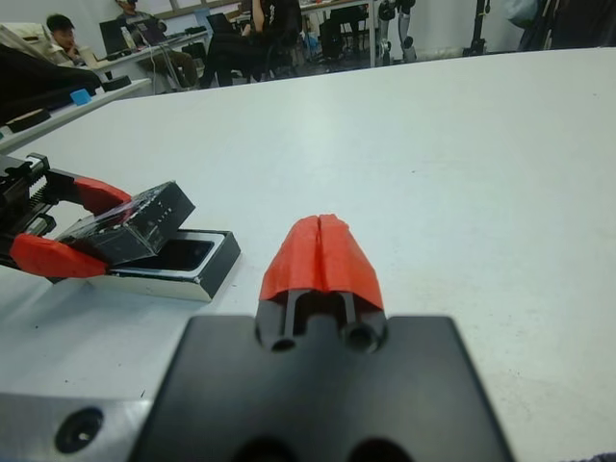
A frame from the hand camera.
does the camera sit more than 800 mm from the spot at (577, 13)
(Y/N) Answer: Y
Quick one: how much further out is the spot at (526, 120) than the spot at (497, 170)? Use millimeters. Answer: 60 mm
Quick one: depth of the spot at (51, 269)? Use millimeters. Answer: 178 mm
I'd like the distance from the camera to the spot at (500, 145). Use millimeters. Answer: 272 mm
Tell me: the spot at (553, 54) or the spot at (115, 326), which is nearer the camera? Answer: The spot at (115, 326)
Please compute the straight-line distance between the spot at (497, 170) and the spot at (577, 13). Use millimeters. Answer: 2498 mm
